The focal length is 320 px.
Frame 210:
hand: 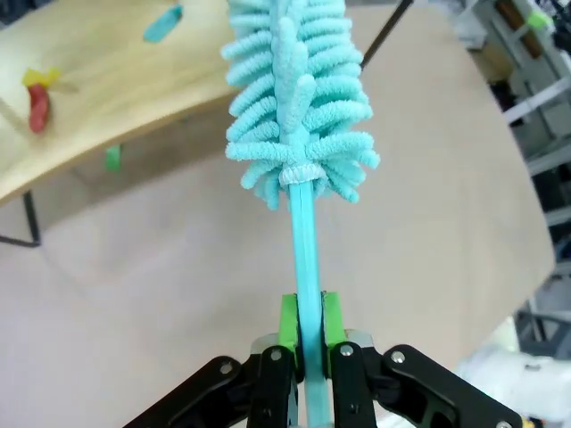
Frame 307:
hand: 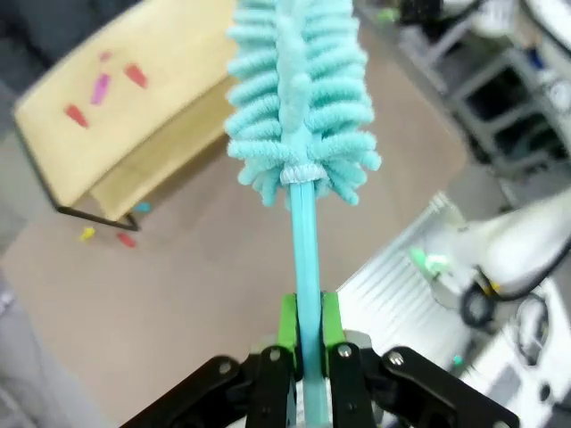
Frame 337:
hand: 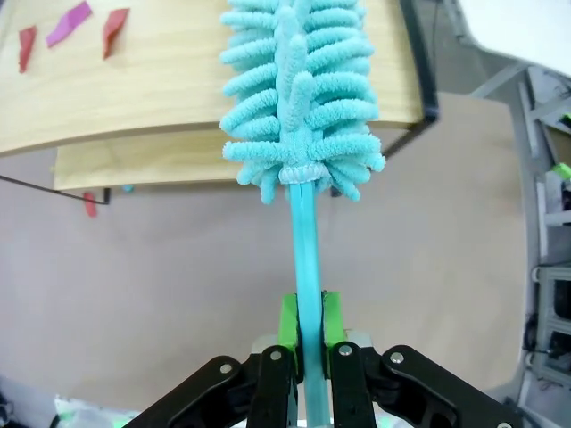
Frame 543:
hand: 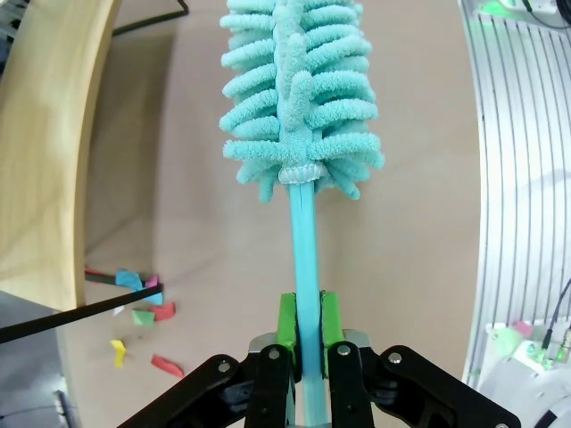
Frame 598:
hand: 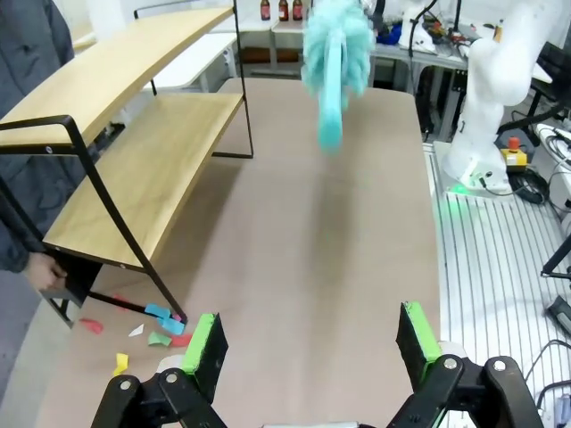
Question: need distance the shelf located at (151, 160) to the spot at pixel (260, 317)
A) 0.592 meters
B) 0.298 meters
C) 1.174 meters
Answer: B) 0.298 meters

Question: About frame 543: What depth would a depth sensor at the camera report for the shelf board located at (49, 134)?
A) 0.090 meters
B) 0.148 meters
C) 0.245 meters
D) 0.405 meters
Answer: C) 0.245 meters

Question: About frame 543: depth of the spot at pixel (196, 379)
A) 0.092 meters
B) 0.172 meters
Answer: A) 0.092 meters

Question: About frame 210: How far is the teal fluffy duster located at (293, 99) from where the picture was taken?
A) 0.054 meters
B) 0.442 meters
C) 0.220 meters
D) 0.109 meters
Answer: D) 0.109 meters

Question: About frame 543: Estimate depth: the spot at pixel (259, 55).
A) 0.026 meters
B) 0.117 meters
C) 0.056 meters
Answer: B) 0.117 meters

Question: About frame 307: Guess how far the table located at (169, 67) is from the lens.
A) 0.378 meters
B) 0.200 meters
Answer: A) 0.378 meters

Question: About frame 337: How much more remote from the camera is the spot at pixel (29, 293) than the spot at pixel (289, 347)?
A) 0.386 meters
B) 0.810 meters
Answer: A) 0.386 meters

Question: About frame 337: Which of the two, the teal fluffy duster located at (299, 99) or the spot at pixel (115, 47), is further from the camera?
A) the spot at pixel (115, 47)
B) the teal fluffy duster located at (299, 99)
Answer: A) the spot at pixel (115, 47)

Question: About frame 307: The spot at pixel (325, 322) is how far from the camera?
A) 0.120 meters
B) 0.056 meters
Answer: A) 0.120 meters

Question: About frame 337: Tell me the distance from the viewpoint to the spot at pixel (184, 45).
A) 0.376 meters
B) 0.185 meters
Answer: B) 0.185 meters

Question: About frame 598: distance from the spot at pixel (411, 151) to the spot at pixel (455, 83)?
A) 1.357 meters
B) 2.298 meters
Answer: A) 1.357 meters

